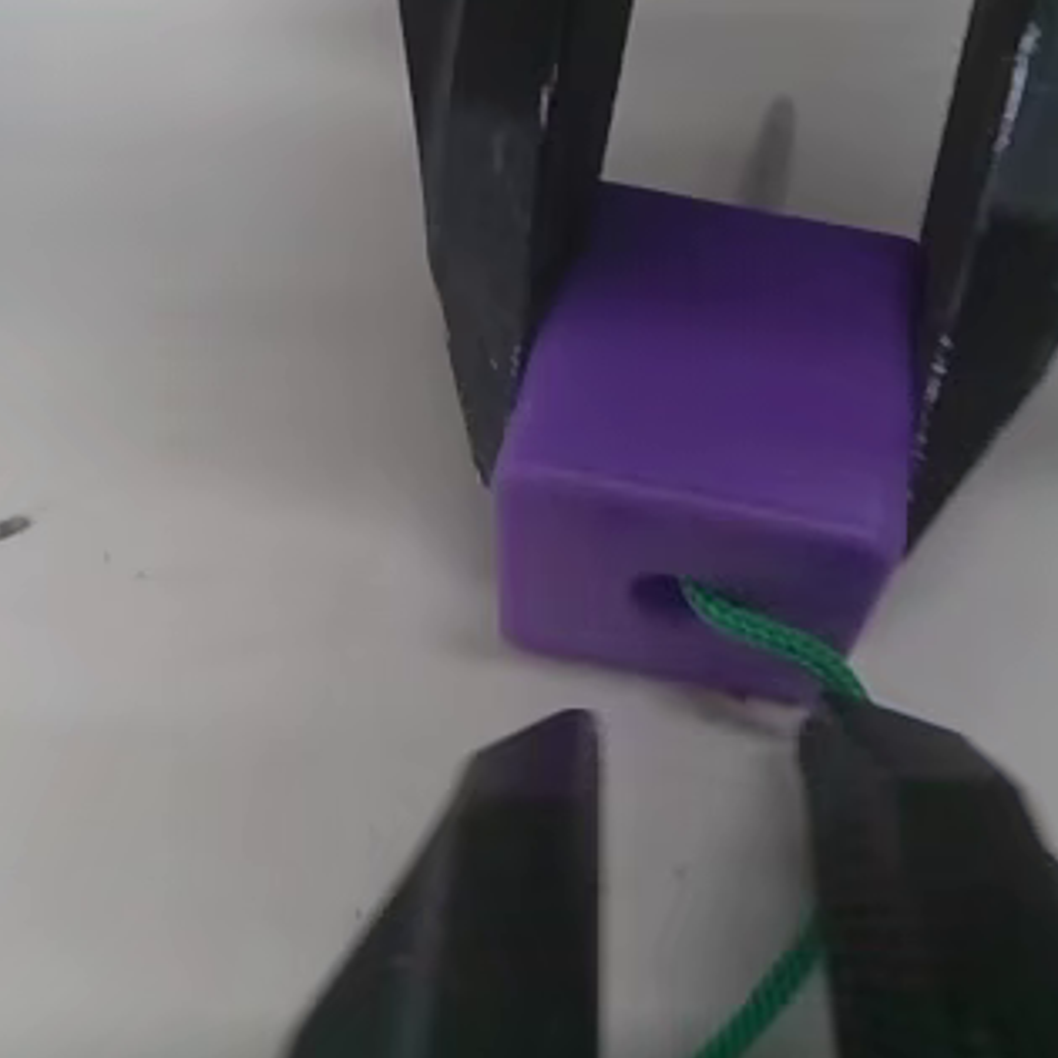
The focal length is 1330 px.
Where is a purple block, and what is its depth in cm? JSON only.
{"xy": [713, 401], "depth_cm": 9.6}
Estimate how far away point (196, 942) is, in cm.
10.3
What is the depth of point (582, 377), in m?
0.097
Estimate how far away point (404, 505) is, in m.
0.123
